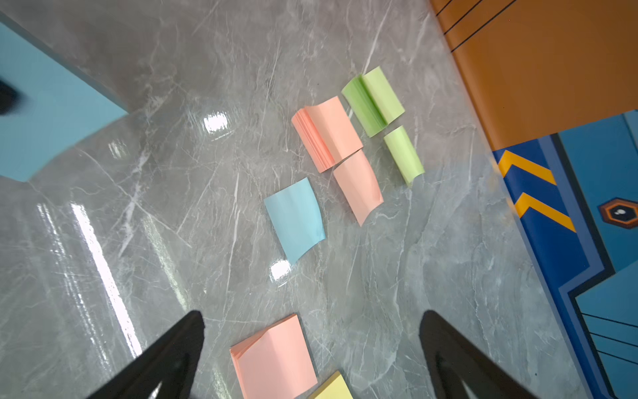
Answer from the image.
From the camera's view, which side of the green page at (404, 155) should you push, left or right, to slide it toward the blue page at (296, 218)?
right
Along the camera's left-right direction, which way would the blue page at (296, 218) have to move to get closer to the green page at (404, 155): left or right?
right
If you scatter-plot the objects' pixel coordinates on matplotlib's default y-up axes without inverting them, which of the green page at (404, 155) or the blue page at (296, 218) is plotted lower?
the green page
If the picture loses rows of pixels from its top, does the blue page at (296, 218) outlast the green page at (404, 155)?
yes
